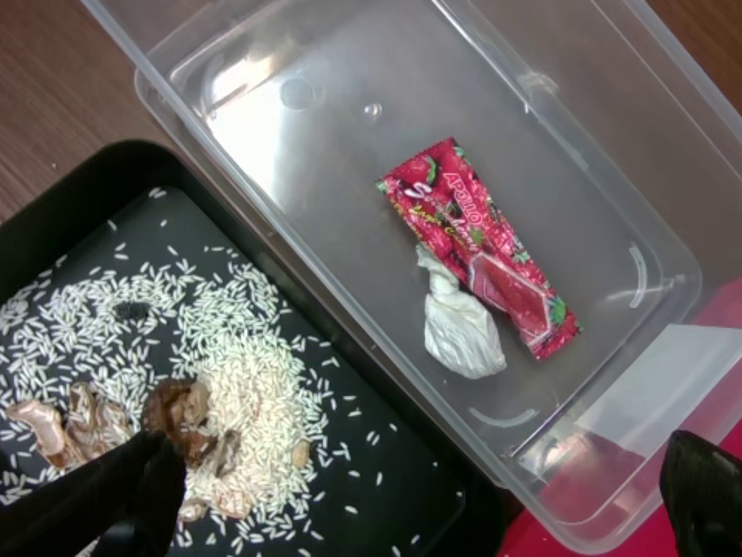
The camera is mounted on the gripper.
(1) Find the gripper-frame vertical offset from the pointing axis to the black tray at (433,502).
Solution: Move the gripper 16.0cm down.
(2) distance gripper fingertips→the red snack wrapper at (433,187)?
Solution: That's about 20.4cm.
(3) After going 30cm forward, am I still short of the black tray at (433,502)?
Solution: No.
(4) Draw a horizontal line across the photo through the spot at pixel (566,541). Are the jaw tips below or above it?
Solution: In the photo, the jaw tips are above the spot at pixel (566,541).
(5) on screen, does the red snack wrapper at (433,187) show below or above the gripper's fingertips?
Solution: In the image, the red snack wrapper at (433,187) is above the gripper's fingertips.
